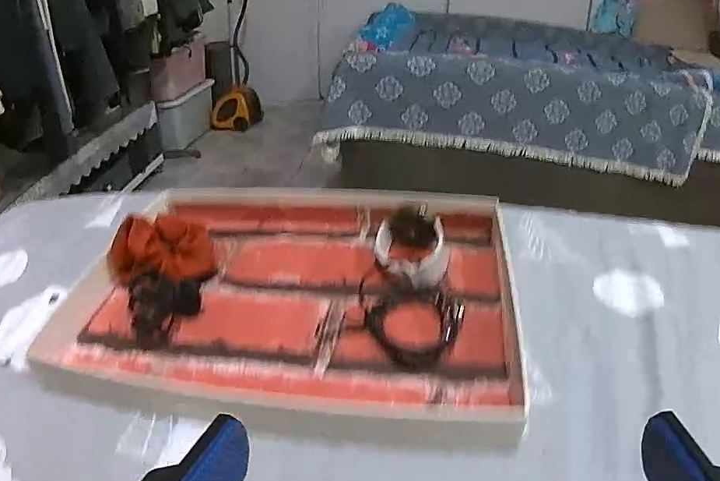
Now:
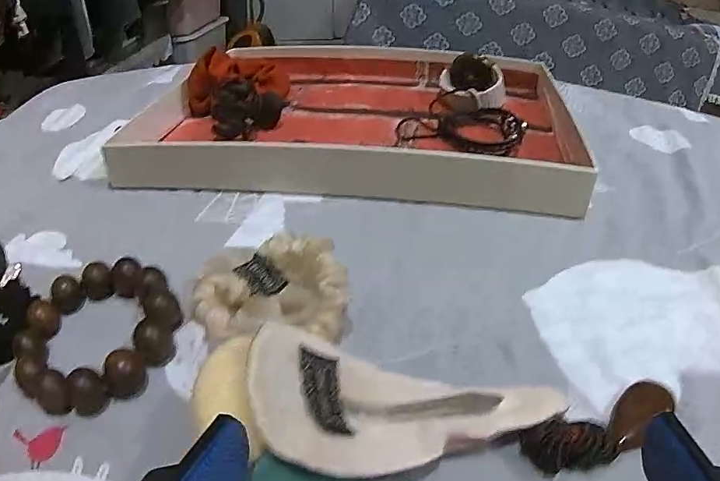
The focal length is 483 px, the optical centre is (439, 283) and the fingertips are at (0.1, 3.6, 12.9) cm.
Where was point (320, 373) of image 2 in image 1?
out of view
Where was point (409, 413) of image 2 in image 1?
out of view
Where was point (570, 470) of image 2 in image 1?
out of view
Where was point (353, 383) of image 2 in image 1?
out of view
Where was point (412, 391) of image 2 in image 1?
out of view
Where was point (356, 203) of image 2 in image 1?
[269, 444]
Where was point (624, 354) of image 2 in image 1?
out of view
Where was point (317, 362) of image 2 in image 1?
out of view
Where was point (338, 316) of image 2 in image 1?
out of view
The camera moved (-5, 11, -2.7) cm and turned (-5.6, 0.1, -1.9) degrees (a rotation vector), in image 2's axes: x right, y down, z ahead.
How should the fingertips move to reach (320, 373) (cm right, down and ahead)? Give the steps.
Same point in image 1: out of view, so can't triangulate
Depth ≈ 14.8 cm
Right of the camera ≈ -3.8 cm
Down from the camera ≈ 2.8 cm
From the fingertips = (right, down, depth) − fingertips = (-3.8, 2.8, 14.8) − (0.1, 3.6, 12.9) = (-3.9, -0.8, 1.9) cm
Between the fingers? no
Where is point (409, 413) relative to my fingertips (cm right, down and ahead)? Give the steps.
Same point in image 1: out of view, so can't triangulate
Depth ≈ 16.1 cm
Right of the camera = (x − centre x) × depth / focal length = (409 − 439) × 16.1 / 483 = -1.0 cm
Down from the camera = (y − centre y) × depth / focal length = (413 − 283) × 16.1 / 483 = 4.3 cm
From the fingertips = (right, down, depth) − fingertips = (-1.0, 4.3, 16.1) − (0.1, 3.6, 12.9) = (-1.1, 0.7, 3.2) cm
Between the fingers? no
